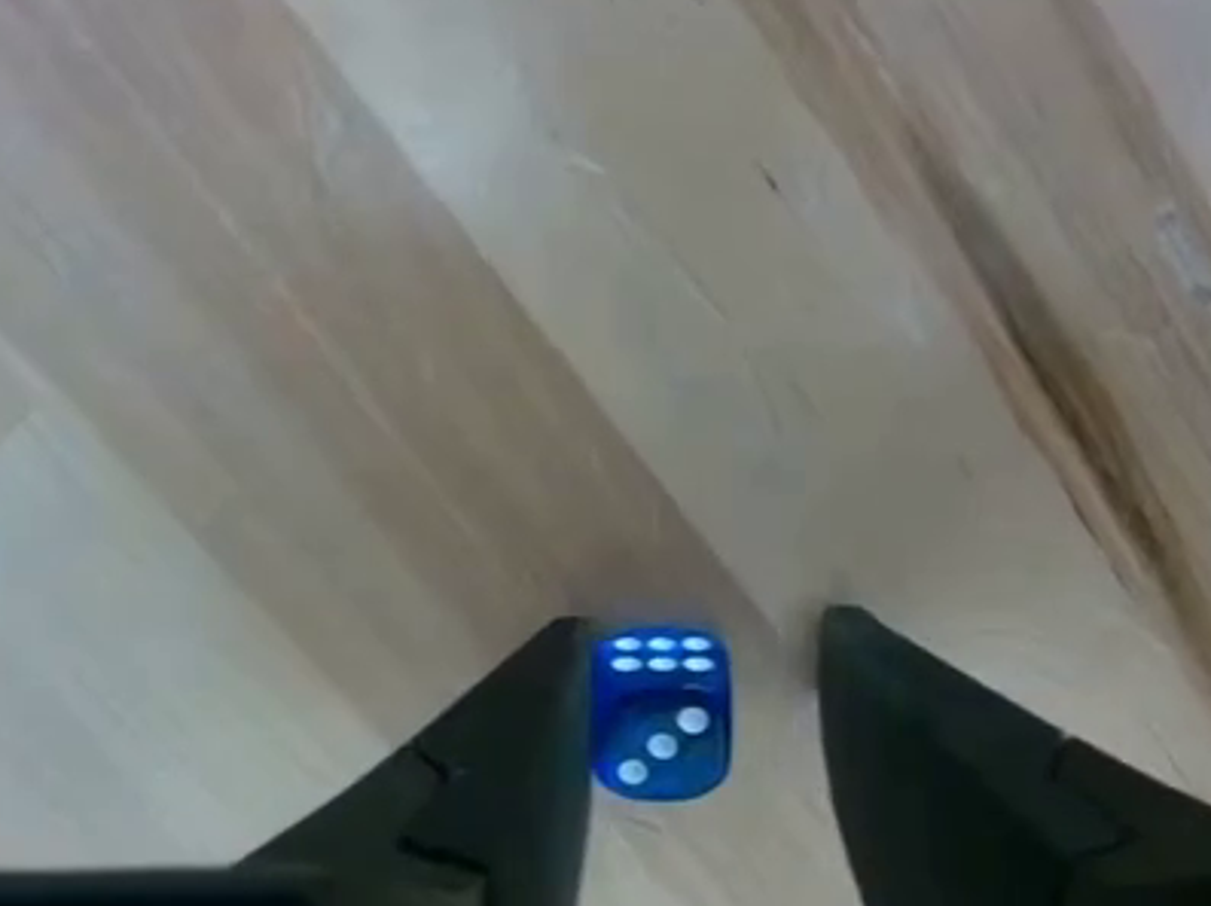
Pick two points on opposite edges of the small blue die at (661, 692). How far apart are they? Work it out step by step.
Actual size ~ 1.8 cm
Edge pixels: (661, 626), (661, 800)
Size in the image = 800 - 626 = 174 px
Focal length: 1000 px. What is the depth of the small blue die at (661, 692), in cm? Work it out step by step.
Depth = focal length * actual size / size in the image = 1000 * 1.8 / 174 = 10.3 cm
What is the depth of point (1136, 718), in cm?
11.0
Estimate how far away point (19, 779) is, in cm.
11.5
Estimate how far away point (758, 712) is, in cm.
11.1
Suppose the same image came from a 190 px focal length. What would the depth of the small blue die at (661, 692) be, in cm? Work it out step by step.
Depth = focal length * actual size / size in the image = 190 * 1.8 / 174 = 2.0 cm
